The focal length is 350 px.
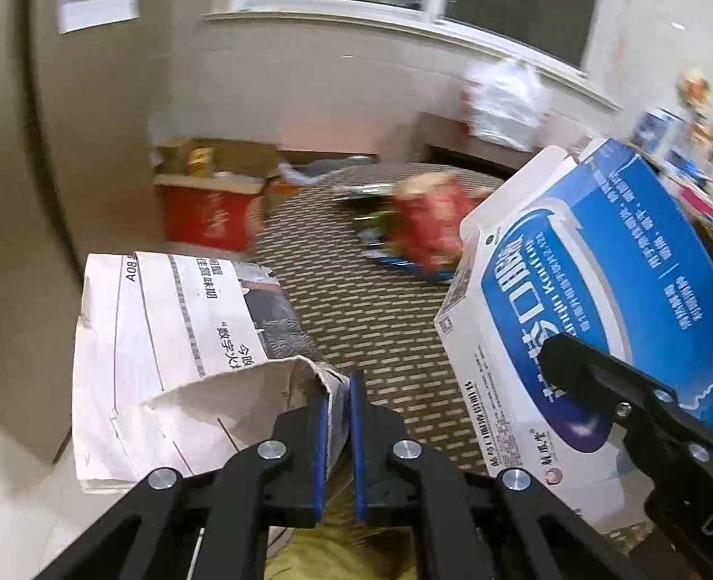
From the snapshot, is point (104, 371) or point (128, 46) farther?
point (128, 46)

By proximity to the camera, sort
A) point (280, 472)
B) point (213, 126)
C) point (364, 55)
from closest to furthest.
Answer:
point (280, 472)
point (364, 55)
point (213, 126)

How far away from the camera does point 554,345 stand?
112mm

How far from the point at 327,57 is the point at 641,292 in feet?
4.219

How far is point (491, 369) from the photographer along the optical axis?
0.465ft

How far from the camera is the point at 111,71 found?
60.7 cm

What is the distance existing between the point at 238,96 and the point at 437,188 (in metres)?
1.203

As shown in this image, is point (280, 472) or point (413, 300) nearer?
point (280, 472)

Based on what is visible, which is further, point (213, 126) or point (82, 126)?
point (213, 126)

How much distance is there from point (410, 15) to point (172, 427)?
4.699ft

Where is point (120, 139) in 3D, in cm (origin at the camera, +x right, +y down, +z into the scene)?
(-65.0, -42.3, 75.5)

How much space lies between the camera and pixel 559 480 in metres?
0.107

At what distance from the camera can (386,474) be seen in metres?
0.075

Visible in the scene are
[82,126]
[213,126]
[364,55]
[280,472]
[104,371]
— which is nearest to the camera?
[280,472]

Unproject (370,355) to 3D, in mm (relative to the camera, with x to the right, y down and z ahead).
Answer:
(10, 48, 257)

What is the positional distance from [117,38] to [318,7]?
0.763m

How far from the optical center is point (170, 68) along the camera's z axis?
107.4 centimetres

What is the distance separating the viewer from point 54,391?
0.630 meters

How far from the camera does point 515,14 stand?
3.032ft

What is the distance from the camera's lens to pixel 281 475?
71mm

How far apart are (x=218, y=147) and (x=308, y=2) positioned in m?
0.700

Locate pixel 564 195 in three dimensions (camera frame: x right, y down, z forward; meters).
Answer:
(0.092, -0.042, 0.133)

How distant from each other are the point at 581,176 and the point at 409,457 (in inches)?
5.35
